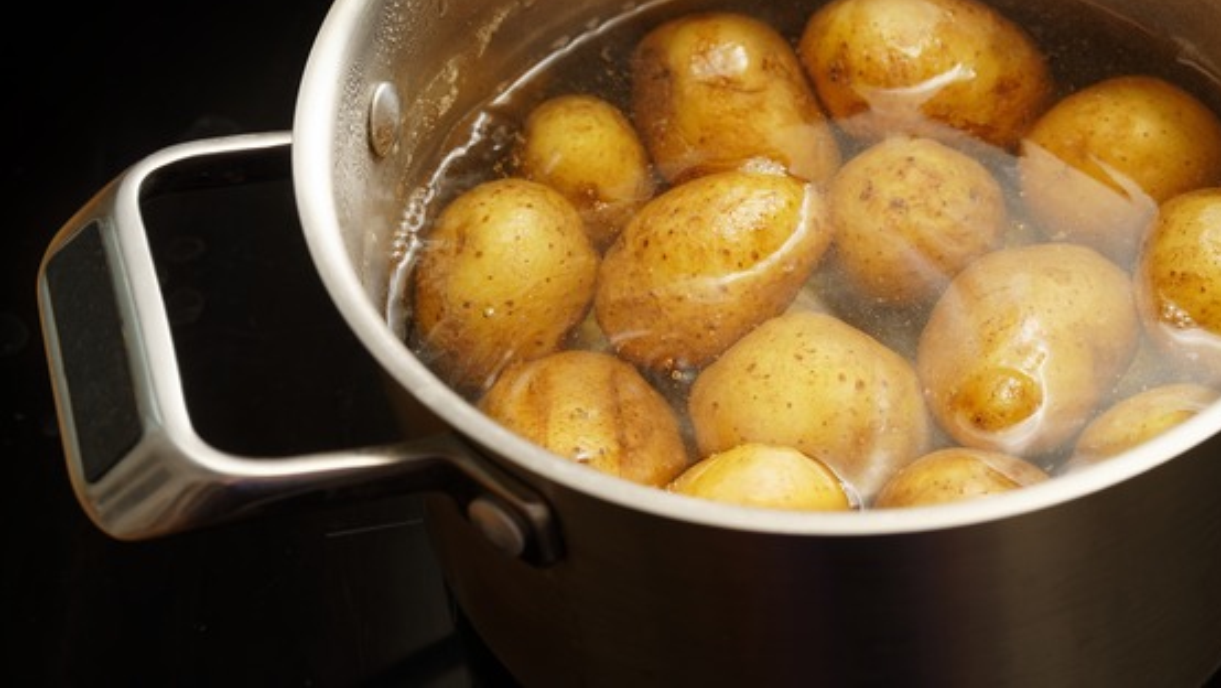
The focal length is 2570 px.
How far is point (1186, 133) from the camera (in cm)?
63.5
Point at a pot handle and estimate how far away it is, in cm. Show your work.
Pixel: (148, 393)
Edges: (42, 265), (549, 561)
Span in the image = √((549 - 42)² + (561 - 265)²) = 587 px
True span ≈ 11.4 cm
Depth = focal length × true span / span in the image = 2570 × 11.4 / 587 = 49.9 cm
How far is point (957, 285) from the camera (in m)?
0.60
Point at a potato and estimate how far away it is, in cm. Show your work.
Pixel: (924, 65)
Edges: (801, 43), (1050, 89)
Span in the image = √((1050 - 801)² + (89 - 43)²) = 253 px
True span ≈ 6.4 cm
Depth = focal length × true span / span in the image = 2570 × 6.4 / 253 = 65.0 cm
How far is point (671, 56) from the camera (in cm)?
66.0
